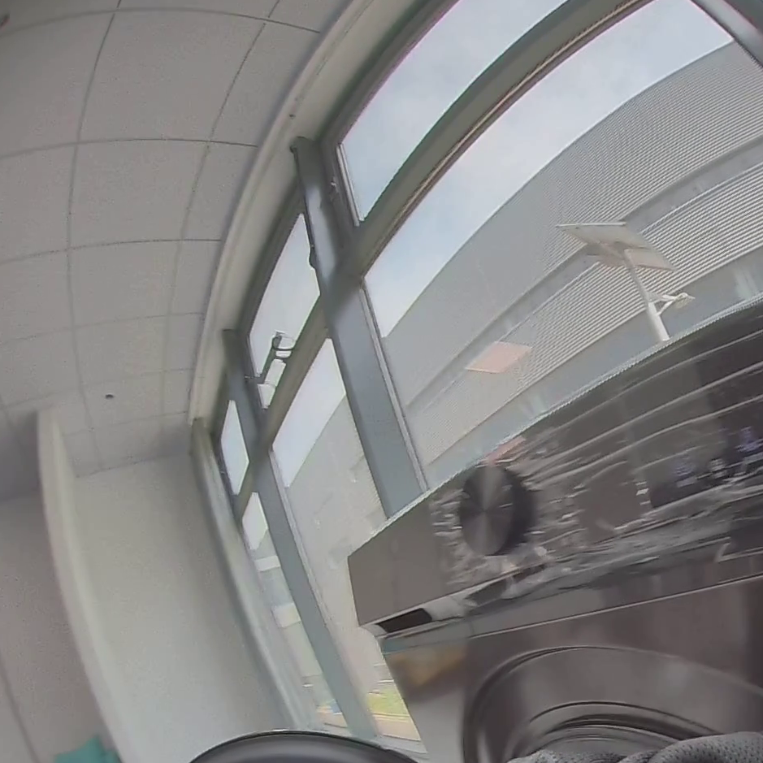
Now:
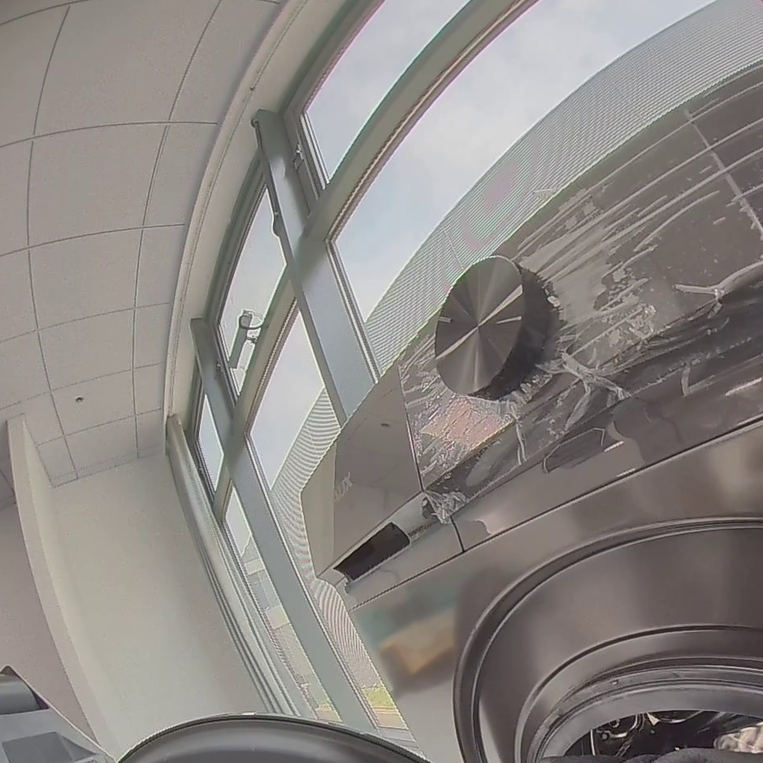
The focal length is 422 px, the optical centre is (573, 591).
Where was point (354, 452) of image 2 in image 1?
[395, 551]
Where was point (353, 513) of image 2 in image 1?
[394, 591]
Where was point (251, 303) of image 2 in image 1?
[283, 326]
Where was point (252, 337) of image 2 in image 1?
[282, 357]
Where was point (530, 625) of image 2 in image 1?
[517, 686]
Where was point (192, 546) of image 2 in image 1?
[210, 545]
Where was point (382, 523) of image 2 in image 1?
[415, 606]
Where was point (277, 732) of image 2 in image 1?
[328, 746]
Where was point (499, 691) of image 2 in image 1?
[494, 727]
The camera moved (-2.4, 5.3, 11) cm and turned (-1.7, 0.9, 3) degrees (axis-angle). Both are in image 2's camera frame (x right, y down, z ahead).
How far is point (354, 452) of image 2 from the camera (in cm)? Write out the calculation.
Match in image 1: (395, 551)
Lens distortion: too large to triangulate
Estimated depth: about 26.3 cm
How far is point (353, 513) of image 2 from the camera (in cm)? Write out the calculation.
Match in image 1: (394, 591)
Lens distortion: too large to triangulate
Estimated depth: about 27.7 cm
